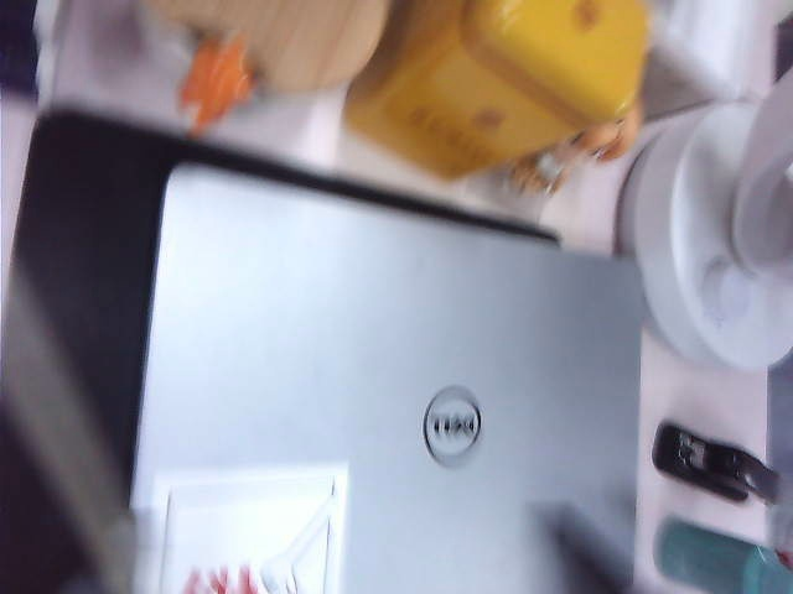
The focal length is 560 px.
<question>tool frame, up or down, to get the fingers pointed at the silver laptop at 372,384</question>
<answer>The gripper should go down.</answer>
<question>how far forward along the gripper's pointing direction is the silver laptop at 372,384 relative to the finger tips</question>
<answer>The silver laptop at 372,384 is 16.8 centimetres ahead.</answer>
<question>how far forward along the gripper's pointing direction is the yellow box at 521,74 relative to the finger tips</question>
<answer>The yellow box at 521,74 is 17.7 centimetres ahead.</answer>
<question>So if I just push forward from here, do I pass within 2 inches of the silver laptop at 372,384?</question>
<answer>No.</answer>
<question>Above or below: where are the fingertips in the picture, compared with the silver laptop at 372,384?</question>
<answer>In the picture, the fingertips are below the silver laptop at 372,384.</answer>
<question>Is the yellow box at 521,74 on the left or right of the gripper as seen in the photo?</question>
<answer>Right, as far as I can tell.</answer>
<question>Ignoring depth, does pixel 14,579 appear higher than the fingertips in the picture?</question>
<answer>No.</answer>
